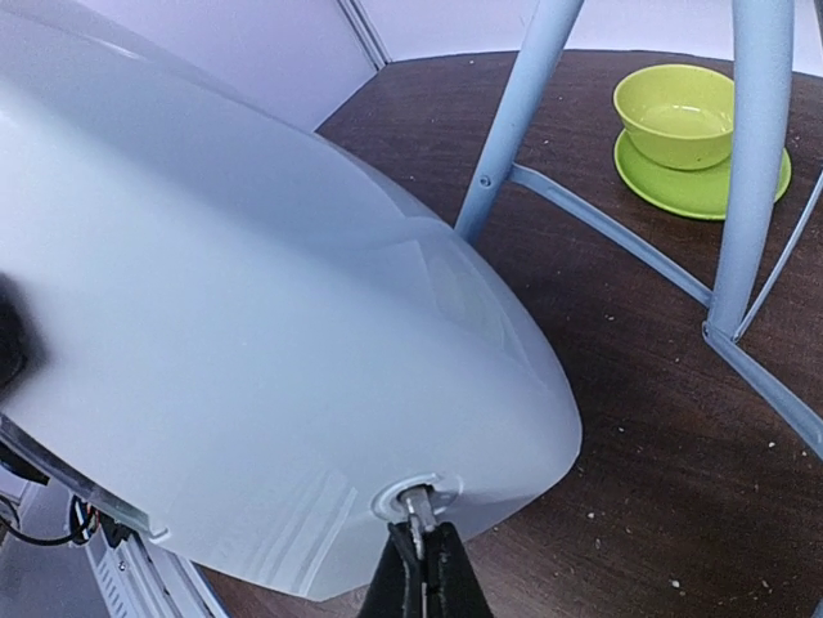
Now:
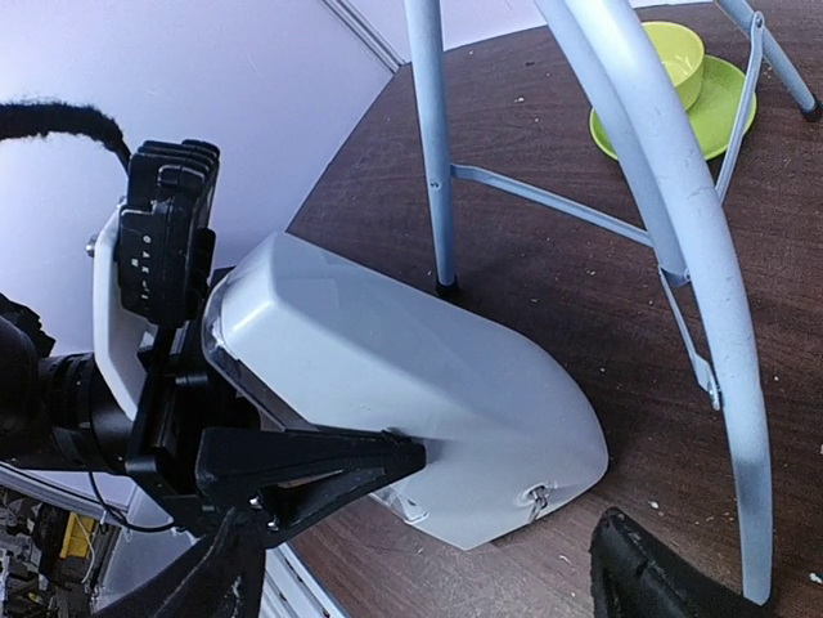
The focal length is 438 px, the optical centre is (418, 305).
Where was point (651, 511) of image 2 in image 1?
[671, 591]
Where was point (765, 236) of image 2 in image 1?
[795, 305]
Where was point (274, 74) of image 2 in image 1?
[256, 42]
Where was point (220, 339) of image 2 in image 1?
moved
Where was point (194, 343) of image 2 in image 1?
moved
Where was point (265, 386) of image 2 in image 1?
moved
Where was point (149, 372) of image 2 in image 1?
moved
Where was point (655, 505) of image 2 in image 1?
[676, 584]
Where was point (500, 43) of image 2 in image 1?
[506, 58]
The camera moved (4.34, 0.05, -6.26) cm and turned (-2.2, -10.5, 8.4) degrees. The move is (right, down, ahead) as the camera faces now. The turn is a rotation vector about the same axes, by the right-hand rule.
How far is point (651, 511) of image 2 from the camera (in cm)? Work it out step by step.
Same point in image 1: (671, 591)
Lens distortion: too large to triangulate
Estimated depth ≈ 19.9 cm
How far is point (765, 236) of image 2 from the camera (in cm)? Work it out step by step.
Same point in image 1: (795, 305)
Lens distortion: too large to triangulate
Estimated depth ≈ 22.1 cm
